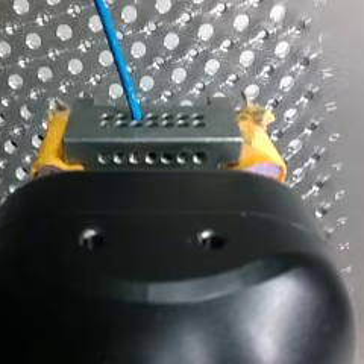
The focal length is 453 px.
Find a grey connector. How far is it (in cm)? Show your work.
Location: (149, 149)
Edge pixels: (64, 136), (240, 133)
Size in the image = √((240 - 64)² + (136 - 133)²) = 176 px
Actual size ≈ 4.6 cm
Depth = focal length × actual size / size in the image = 453 × 4.6 / 176 = 11.8 cm
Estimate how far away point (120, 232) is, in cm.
8.0
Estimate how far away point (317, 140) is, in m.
0.284
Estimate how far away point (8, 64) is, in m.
0.285
